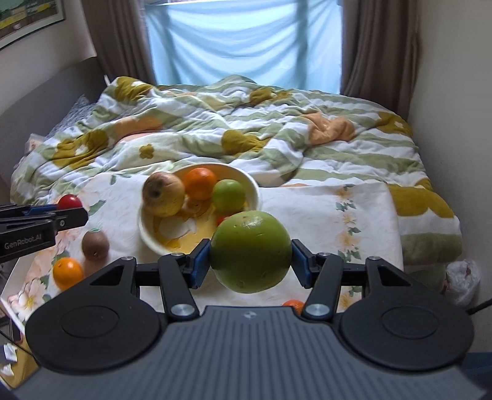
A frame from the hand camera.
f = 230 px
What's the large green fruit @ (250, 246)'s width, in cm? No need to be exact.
4 centimeters
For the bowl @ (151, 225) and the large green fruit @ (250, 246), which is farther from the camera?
The bowl
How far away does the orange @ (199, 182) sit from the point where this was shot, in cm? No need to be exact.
36 centimeters
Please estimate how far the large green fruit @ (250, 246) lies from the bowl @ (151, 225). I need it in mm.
276 millimeters
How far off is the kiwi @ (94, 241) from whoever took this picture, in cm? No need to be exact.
29 centimeters
